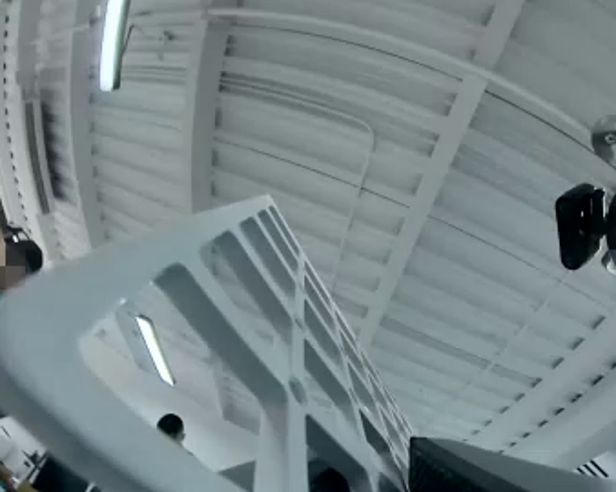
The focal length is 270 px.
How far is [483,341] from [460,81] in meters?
1.649

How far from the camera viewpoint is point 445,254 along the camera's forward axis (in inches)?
59.54

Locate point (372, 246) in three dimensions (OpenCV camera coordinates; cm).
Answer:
(39.4, -0.2, 168.2)

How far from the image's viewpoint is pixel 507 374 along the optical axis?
1597 mm

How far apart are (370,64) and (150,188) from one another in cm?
193.5

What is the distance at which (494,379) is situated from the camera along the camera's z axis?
1667mm

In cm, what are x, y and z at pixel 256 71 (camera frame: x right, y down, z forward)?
(-33.2, -101.4, 158.4)

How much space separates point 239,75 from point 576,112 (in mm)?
1819

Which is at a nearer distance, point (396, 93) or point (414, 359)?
point (396, 93)

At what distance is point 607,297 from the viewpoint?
1.078 m

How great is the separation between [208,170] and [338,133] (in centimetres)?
96.8

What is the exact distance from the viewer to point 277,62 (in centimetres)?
150.6

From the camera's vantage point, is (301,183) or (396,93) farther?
(301,183)

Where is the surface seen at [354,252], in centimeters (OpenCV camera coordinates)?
(29.2, 3.6, 175.5)

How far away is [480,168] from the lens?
1262mm

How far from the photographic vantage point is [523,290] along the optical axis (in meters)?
1.352

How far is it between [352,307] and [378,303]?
0.202m

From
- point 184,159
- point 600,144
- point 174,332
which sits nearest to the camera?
point 600,144

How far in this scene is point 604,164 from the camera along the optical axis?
0.917 meters

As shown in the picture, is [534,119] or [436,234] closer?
[534,119]

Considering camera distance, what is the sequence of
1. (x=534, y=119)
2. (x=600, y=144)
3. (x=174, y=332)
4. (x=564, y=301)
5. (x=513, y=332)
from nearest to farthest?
1. (x=600, y=144)
2. (x=534, y=119)
3. (x=564, y=301)
4. (x=513, y=332)
5. (x=174, y=332)

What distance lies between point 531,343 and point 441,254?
0.977m

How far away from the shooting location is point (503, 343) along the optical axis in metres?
1.532
